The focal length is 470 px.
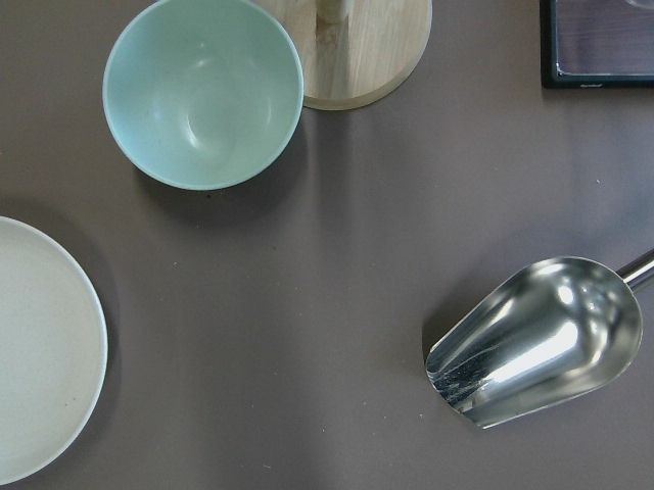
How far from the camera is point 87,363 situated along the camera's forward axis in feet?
1.186

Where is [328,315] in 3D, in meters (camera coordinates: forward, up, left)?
(0.364, -0.056, 0.000)

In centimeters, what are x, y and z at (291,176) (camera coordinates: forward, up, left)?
(36.8, 5.3, 2.8)

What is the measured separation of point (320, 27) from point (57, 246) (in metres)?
0.257

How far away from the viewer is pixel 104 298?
370 mm

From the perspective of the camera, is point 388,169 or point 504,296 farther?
point 388,169

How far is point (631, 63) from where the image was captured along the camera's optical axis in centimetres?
35.9

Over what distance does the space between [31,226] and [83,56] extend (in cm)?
14.0

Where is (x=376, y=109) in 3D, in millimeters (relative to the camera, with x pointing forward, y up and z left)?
(368, 104, -38)

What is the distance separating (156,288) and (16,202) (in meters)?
0.131

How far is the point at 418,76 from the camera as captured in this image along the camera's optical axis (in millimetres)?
369

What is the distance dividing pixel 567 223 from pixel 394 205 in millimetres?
133

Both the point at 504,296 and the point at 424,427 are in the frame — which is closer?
the point at 504,296

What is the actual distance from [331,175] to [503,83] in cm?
15.1

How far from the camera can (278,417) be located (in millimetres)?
363

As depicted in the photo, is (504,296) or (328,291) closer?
(504,296)

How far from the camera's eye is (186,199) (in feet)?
1.212

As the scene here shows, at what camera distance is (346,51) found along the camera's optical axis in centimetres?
36.1

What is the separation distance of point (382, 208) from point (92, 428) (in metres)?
0.283

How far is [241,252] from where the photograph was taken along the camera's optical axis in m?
0.367

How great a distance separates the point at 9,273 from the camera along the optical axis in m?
0.368
